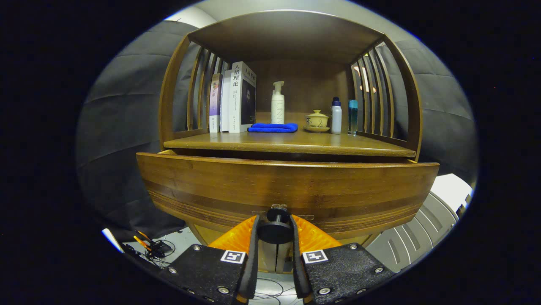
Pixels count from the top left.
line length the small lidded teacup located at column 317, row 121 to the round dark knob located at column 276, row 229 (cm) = 38
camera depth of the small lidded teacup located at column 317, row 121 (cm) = 40
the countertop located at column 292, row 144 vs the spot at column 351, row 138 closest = countertop located at column 292, row 144
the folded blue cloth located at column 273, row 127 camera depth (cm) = 40
